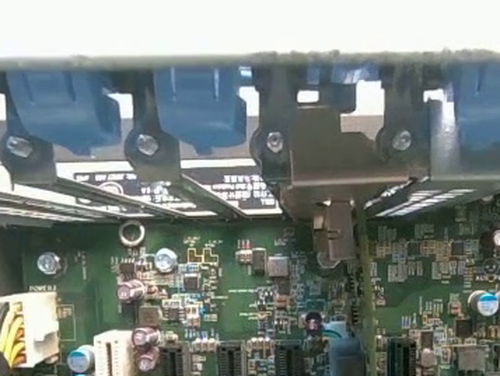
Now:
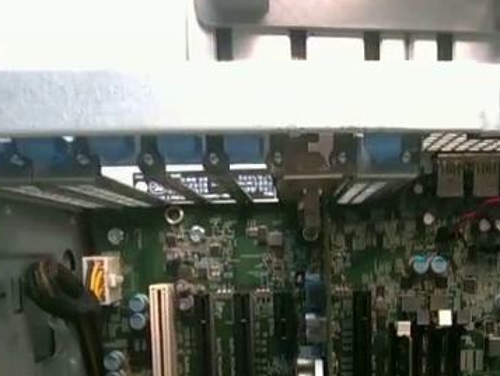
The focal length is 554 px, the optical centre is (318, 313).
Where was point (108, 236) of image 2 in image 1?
[38, 263]
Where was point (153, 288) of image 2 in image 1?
[99, 340]
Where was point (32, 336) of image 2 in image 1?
out of view
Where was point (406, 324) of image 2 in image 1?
out of view
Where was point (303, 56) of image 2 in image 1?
hidden
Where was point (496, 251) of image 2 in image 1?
out of view
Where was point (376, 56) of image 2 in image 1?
hidden
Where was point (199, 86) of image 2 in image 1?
out of view
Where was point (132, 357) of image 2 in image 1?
out of view
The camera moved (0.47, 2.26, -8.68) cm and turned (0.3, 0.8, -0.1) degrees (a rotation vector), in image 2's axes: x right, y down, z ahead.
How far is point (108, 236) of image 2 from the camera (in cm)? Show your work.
Match in image 1: (38, 263)
Lens distortion: small
Corrected for the turn = (38, 263) rotated by (-0.3, -0.8, 0.1) degrees = (28, 265)
Parallax in x = 28 - 108 = -80 px
Pixels from centre = 28 - 318 = -290 px
Depth = (focal length * move right - pixels from centre * move ahead) / parallax = (554 * 0.47 - (-290) * (-8.68)) / (-80) = (260.38 - 2517.2) / (-80) = -2256.82 / (-80) = 28.2 cm
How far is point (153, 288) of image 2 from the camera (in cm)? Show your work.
Match in image 1: (99, 340)
Lens distortion: small
Corrected for the turn = (99, 340) rotated by (-0.3, -0.8, 0.1) degrees = (90, 343)
Parallax in x = 90 - 153 = -63 px
Pixels from centre = 90 - 318 = -228 px
Depth = (focal length * move right - pixels from centre * move ahead) / parallax = (554 * 0.47 - (-228) * (-8.68)) / (-63) = (260.38 - 1979.04) / (-63) = -1718.66 / (-63) = 27.3 cm
